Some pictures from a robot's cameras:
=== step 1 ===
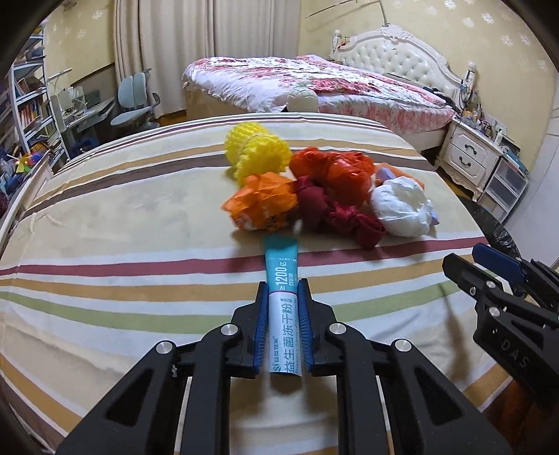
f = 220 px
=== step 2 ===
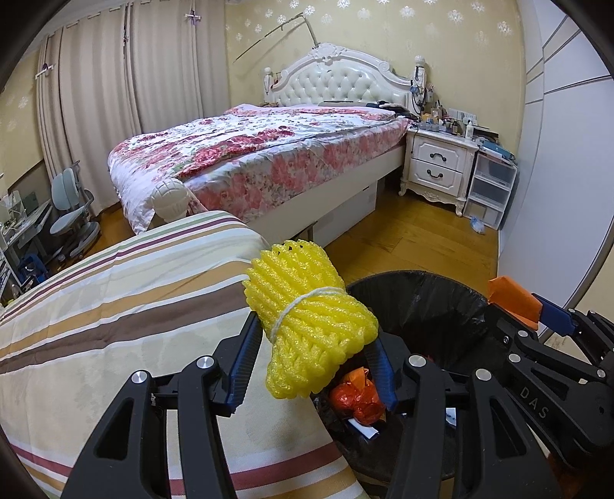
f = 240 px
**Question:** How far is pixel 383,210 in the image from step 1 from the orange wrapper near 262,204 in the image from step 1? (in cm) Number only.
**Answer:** 8.8

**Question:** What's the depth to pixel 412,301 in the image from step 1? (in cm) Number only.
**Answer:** 12.1

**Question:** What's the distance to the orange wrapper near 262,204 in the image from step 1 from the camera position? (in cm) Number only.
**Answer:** 12.9

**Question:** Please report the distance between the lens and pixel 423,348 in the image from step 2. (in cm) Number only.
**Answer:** 29.7

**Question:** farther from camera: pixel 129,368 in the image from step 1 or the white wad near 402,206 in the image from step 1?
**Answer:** white wad near 402,206 in the image from step 1

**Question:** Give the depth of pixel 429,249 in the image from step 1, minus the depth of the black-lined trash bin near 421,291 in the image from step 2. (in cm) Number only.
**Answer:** -14.7

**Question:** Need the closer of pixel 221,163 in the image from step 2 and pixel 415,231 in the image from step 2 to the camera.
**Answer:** pixel 221,163 in the image from step 2

